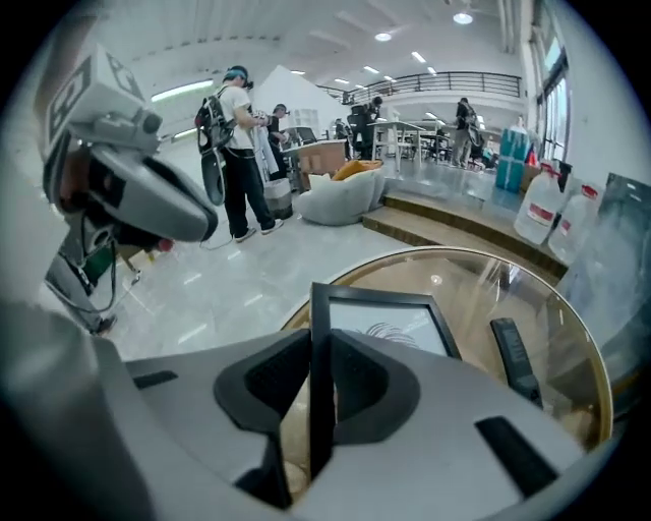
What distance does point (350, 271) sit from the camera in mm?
259

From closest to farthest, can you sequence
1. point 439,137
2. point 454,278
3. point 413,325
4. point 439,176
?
point 413,325 < point 454,278 < point 439,176 < point 439,137

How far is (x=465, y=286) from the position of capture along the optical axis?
0.238 metres

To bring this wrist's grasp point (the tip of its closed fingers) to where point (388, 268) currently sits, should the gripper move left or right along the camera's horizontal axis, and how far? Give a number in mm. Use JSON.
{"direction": "right", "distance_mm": 126}

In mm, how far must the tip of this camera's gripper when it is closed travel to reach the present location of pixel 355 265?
175

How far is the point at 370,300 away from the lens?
13.6cm

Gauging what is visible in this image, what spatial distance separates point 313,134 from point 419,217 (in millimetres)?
3090

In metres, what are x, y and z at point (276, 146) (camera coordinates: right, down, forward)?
(-0.806, -1.835, 2.181)

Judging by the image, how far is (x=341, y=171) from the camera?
1117mm

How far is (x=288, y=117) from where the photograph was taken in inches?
138.94

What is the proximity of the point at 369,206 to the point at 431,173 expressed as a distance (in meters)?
1.530

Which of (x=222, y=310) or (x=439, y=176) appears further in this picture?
(x=439, y=176)

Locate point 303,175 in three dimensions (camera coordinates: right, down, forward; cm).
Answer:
(-31.9, -123.4, 219.3)

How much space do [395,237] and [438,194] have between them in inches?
28.72

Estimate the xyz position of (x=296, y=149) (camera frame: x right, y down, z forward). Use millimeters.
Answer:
(-418, -1602, 2012)

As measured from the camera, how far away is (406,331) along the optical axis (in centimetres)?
12.4

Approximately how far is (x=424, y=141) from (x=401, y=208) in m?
4.552

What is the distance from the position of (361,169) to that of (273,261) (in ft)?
3.212

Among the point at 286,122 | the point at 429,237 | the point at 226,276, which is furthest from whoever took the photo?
the point at 286,122

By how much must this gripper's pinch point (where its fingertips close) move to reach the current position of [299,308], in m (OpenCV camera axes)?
(-0.029, 0.024, 0.105)

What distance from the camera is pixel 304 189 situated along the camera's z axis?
233.5cm

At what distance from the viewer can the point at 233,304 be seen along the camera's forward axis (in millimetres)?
819

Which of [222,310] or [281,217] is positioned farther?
[281,217]

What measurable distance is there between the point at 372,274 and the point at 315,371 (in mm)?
202

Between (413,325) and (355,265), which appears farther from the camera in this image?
(355,265)

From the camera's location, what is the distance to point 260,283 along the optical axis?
0.937m

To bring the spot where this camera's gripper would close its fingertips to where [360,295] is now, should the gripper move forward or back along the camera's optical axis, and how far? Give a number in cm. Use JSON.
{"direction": "forward", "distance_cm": 3.0}
